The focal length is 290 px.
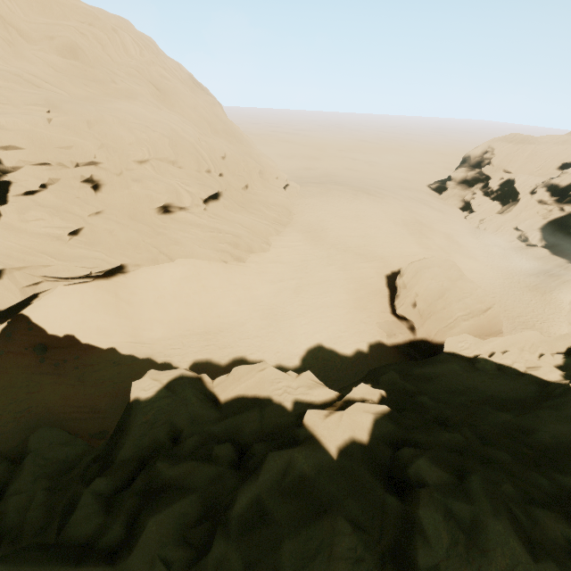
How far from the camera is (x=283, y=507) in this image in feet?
15.8

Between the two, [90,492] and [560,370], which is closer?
[90,492]

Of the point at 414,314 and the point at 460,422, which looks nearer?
the point at 460,422

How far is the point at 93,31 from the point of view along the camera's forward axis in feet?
79.9

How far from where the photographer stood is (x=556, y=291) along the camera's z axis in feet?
112

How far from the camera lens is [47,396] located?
52.5 ft

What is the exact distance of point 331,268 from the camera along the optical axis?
30.6 meters

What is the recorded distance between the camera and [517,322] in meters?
30.7

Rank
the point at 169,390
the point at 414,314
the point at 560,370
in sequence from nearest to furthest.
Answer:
the point at 169,390
the point at 560,370
the point at 414,314

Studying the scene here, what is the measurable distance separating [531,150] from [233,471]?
84.5 metres

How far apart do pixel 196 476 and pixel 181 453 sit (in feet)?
3.12

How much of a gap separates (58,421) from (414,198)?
69088 millimetres

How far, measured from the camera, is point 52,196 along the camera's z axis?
19750 millimetres

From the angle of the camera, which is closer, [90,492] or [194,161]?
[90,492]

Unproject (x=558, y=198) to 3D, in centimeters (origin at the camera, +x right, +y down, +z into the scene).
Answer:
(4672, -1491, 4894)

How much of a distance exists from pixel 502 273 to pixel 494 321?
18.0 metres

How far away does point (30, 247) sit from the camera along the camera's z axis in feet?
60.8

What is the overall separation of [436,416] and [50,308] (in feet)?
76.0

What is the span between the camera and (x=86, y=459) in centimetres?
1157

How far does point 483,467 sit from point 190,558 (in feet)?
20.2

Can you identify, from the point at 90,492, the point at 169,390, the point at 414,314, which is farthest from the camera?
the point at 414,314

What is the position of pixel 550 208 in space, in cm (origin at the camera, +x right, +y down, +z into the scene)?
(4592, -1340, 4956)

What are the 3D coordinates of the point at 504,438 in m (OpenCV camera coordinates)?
(6.64, 4.64, 8.66)
